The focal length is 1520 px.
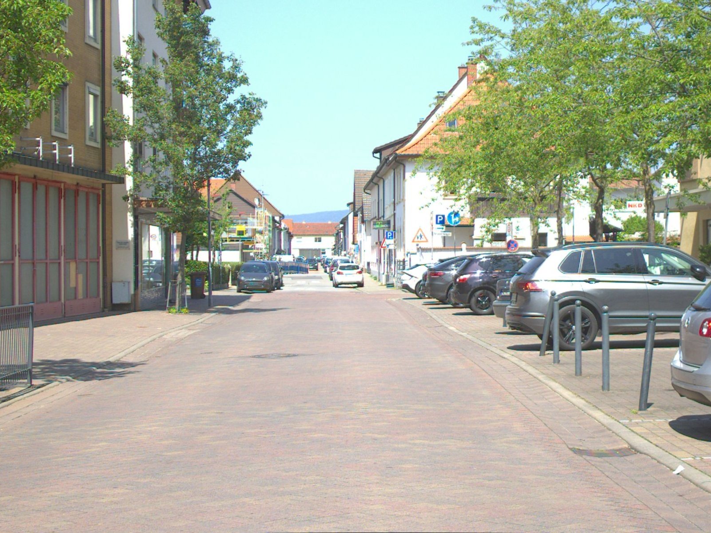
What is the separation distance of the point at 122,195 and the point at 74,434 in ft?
101

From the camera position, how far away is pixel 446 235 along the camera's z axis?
208 feet

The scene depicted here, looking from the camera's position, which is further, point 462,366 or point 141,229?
point 141,229

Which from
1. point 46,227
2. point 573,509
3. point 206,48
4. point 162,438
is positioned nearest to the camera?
point 573,509

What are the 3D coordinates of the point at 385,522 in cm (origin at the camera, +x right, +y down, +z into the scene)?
(17, 145, 872)

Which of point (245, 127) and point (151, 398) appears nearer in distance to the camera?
point (151, 398)

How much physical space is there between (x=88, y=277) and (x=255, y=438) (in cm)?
2798

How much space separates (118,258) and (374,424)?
29.9 metres

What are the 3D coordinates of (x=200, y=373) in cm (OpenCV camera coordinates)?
(-217, 149, 2139)

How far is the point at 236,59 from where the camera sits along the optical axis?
43.0 metres

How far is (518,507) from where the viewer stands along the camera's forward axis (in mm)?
9507

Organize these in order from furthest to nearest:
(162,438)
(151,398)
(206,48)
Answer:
(206,48) > (151,398) > (162,438)

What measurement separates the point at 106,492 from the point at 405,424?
4.61 metres

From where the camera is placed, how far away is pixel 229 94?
42885 mm

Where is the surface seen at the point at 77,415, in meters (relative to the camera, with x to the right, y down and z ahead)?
(-2.84, 1.51, 15.63)

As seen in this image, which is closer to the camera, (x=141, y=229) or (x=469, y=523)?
(x=469, y=523)

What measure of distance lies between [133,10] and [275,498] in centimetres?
3632

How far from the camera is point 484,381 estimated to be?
60.6 feet

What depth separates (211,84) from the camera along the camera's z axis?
4241 cm

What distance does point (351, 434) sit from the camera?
43.4ft

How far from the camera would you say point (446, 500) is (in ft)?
31.5

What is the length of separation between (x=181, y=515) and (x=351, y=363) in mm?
13456

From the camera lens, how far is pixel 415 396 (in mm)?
16813
